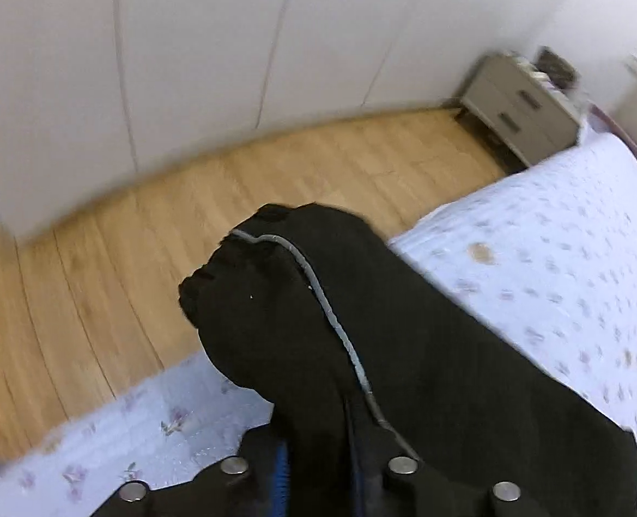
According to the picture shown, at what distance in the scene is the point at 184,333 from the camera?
2.033ft

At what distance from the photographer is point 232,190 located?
836 millimetres

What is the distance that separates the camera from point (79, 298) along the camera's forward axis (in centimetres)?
58.6

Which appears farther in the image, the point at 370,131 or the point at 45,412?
the point at 370,131

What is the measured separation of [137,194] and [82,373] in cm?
44.9

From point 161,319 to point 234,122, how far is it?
54.8 cm

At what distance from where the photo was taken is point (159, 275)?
667mm

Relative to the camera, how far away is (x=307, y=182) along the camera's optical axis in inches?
36.33

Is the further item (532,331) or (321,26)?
(321,26)

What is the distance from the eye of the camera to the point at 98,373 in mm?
525

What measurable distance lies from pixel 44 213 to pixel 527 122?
1572 mm

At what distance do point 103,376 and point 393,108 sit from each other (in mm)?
1289

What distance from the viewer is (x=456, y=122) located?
1.419 meters

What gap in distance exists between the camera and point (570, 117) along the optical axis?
90.8cm

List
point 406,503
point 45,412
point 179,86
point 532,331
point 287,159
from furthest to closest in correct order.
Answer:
1. point 287,159
2. point 179,86
3. point 45,412
4. point 532,331
5. point 406,503

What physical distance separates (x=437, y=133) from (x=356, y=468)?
57.27 inches

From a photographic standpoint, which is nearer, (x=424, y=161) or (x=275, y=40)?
(x=275, y=40)

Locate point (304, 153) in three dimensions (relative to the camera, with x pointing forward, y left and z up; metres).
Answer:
(0.981, 0.043, 0.318)

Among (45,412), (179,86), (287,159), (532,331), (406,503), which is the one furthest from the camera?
(287,159)

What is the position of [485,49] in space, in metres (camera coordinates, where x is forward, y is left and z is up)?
(1.158, -0.720, 0.972)

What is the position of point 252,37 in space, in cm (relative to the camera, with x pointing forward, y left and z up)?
(64.4, 15.1, 51.9)

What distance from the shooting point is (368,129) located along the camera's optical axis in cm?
114.6

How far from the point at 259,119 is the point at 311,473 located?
94.9 cm
